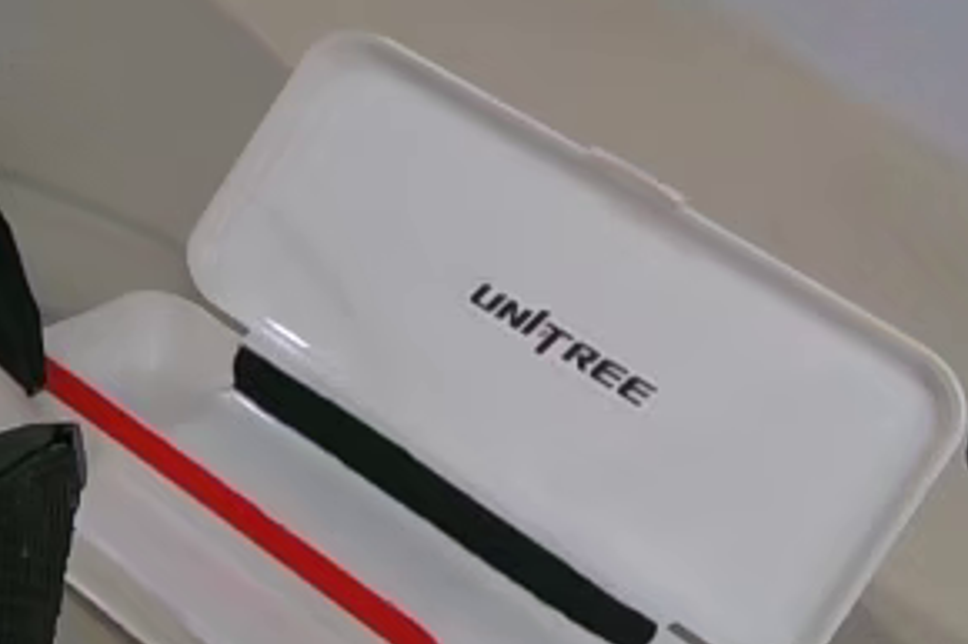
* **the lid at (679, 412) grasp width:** 9.2 centimetres.
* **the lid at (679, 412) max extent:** 19.8 centimetres.
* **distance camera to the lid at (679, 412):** 33.1 centimetres.
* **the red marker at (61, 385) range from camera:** 33.6 centimetres.
